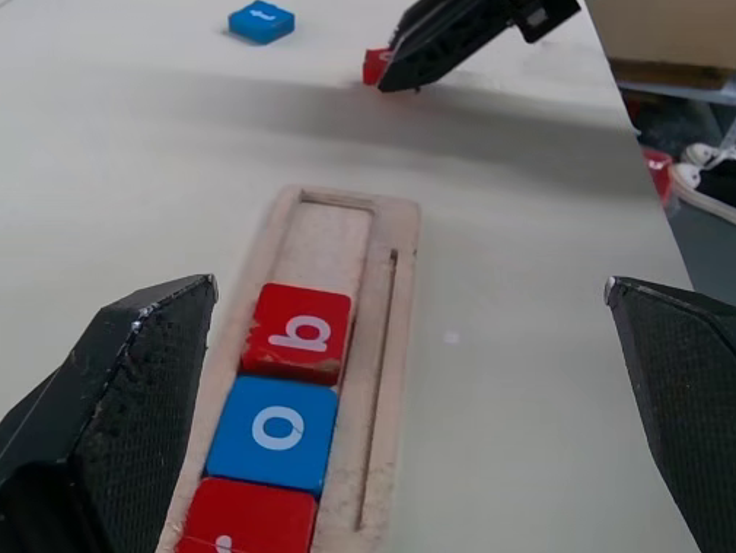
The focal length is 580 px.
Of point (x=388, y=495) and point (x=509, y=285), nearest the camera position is point (x=388, y=495).
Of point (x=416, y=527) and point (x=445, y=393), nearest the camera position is point (x=416, y=527).
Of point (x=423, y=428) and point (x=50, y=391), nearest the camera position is point (x=50, y=391).
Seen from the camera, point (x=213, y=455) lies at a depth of fifteen centimetres.
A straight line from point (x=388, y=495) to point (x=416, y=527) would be one centimetre long.
